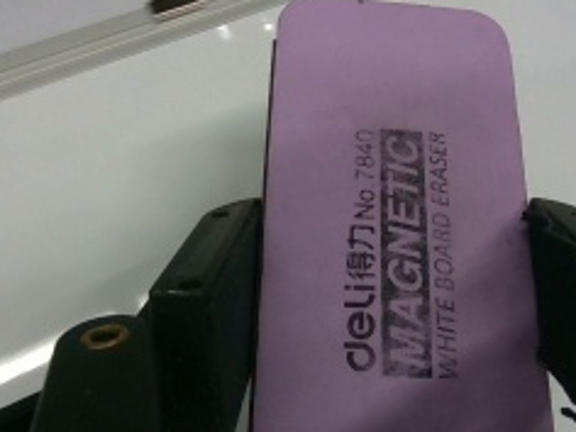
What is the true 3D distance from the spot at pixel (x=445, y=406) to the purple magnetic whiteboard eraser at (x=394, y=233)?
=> 2.8 cm.
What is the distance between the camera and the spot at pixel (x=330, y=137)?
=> 9.2 cm.
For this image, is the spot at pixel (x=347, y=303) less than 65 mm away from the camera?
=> No.
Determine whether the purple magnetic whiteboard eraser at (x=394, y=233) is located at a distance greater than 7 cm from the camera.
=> Yes.
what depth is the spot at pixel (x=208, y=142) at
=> 17.6 cm.
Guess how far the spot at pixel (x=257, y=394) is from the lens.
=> 7.8 cm.
